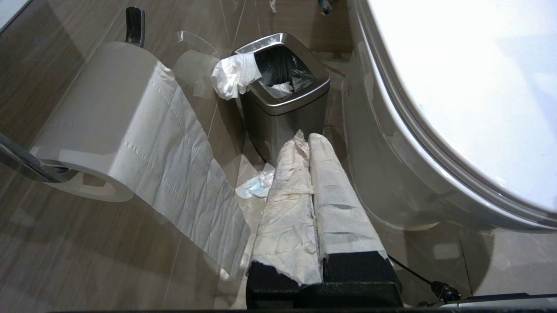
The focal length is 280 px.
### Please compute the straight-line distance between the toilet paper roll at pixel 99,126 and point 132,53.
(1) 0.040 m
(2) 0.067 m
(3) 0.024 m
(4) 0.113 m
(2) 0.067 m

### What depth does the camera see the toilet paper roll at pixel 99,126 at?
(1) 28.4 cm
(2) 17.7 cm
(2) 17.7 cm

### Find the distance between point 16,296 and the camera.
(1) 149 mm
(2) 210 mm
(2) 210 mm

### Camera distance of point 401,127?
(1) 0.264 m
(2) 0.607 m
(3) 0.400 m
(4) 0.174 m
(3) 0.400 m

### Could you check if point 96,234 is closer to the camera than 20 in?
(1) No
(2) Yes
(2) Yes

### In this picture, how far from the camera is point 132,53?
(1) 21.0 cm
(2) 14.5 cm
(1) 21.0 cm

